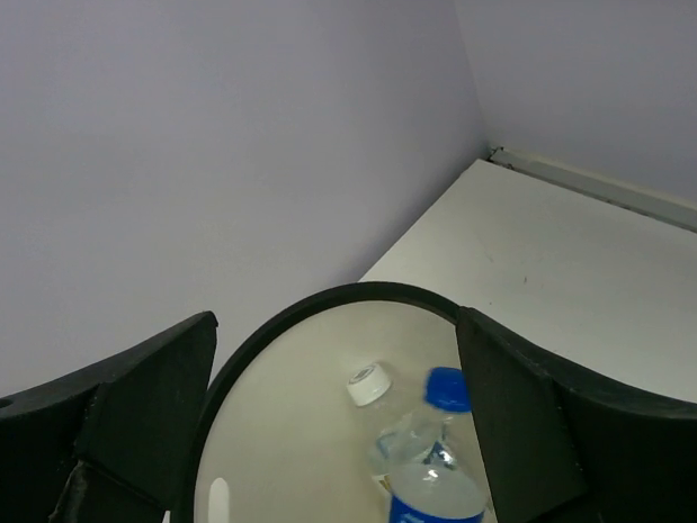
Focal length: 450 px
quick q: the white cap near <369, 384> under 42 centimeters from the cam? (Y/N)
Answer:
Y
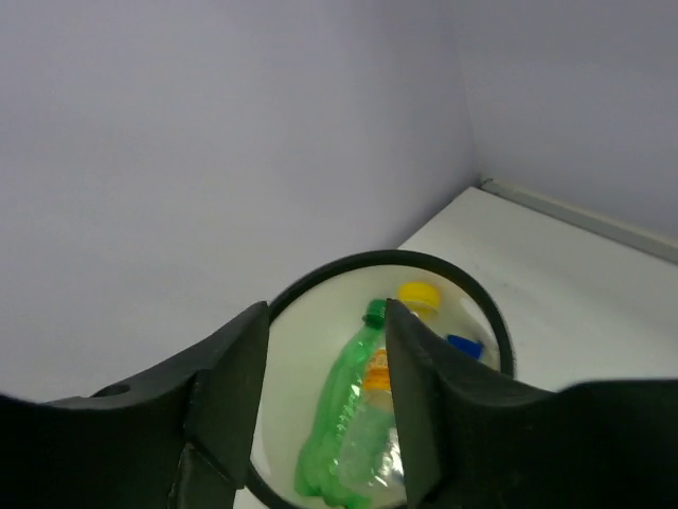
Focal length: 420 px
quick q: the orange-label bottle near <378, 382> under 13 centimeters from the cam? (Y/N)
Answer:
N
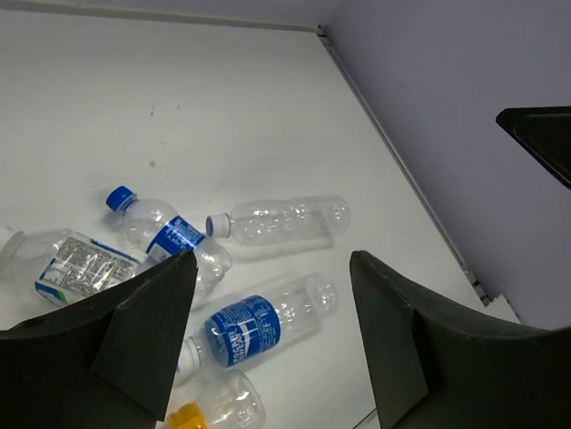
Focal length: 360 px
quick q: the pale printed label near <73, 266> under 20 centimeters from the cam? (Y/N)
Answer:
N
